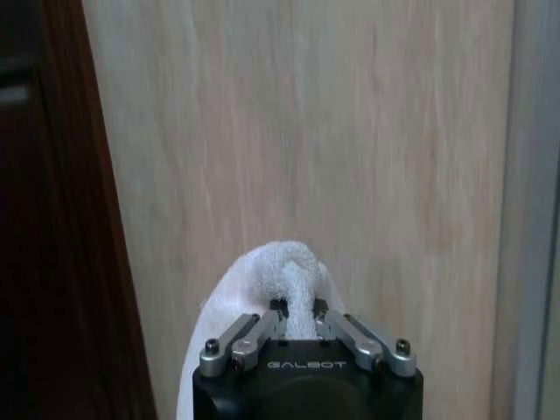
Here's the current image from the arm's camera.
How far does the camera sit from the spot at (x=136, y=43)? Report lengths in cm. 31.0 cm
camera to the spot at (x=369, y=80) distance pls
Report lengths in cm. 30.0 cm
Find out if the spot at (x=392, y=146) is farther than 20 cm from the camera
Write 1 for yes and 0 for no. 1
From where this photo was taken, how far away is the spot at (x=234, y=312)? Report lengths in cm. 20.7 cm
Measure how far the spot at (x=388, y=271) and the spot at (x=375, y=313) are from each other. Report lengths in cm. 4.2 cm
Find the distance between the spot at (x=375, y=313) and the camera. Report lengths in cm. 34.3 cm
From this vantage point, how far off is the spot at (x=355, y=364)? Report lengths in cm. 13.6 cm
